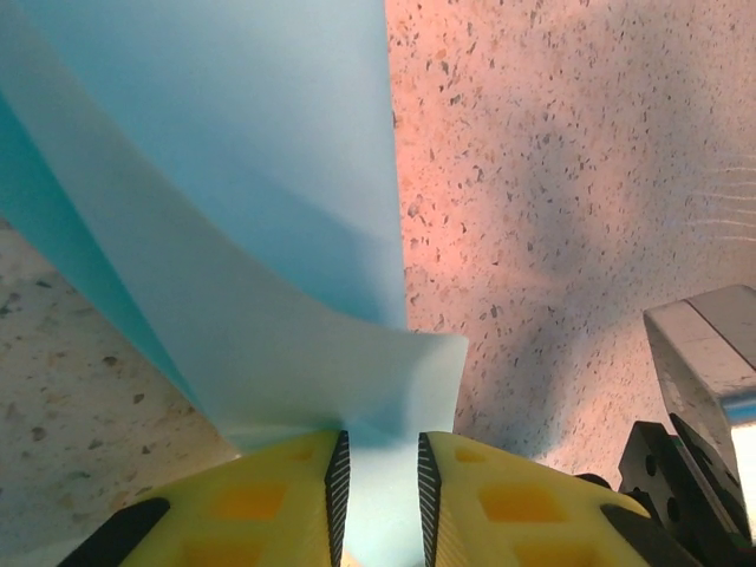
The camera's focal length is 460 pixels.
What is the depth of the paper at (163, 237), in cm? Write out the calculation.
Actual span ~ 6.5 cm
Edge pixels: (25, 237), (399, 237)
Span in the image = 399 - 25 = 374 px
Distance from the camera = focal length * actual span / span in the image = 460 * 6.5 / 374 = 8.0 cm
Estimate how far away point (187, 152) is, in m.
0.066
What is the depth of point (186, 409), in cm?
8.4
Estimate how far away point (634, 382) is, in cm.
27.5
